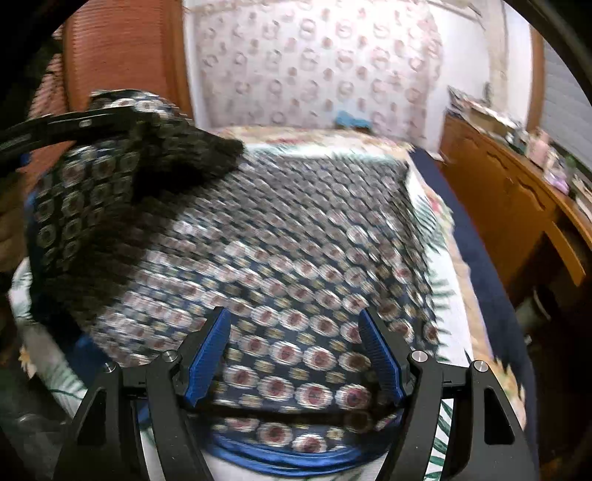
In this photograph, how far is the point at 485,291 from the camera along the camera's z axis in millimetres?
469

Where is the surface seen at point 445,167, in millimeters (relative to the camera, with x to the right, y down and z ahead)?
(1302, -740, 1619)

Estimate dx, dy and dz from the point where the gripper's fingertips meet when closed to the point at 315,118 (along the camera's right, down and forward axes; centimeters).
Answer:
(17.3, -123.1, 169.8)

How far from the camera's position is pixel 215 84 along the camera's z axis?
5.531 feet

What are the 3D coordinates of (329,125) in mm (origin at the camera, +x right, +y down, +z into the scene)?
(304, -1132, 1849)

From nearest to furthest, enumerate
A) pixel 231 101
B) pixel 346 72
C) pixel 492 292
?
pixel 492 292, pixel 346 72, pixel 231 101

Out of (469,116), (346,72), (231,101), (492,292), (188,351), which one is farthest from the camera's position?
(231,101)

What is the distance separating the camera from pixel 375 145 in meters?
1.219

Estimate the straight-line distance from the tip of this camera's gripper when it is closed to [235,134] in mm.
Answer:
1535

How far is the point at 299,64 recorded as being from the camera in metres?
1.489

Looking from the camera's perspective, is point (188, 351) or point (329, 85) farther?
point (329, 85)

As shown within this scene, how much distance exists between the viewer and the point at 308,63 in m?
1.474

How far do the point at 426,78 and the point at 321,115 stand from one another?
1.028 m

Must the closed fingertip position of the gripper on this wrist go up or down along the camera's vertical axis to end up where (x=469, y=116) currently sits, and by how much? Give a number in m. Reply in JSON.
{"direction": "up", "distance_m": 1.033}

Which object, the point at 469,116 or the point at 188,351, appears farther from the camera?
the point at 469,116

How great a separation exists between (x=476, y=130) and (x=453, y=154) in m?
0.393

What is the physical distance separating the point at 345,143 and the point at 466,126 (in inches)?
40.61

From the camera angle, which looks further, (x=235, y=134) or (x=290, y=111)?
(x=290, y=111)

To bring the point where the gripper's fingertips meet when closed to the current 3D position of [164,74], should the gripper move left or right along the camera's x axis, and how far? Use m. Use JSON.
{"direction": "left", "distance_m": 0.766}

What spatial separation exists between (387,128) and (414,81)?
1.757ft

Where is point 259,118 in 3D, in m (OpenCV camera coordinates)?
(-0.338, -1.256, 1.907)

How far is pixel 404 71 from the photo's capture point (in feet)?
4.263

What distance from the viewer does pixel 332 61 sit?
1.425 meters

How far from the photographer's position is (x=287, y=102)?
69.26 inches

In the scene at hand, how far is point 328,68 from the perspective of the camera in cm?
147.9

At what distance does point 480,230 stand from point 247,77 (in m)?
2.206

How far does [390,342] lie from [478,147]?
1.701m
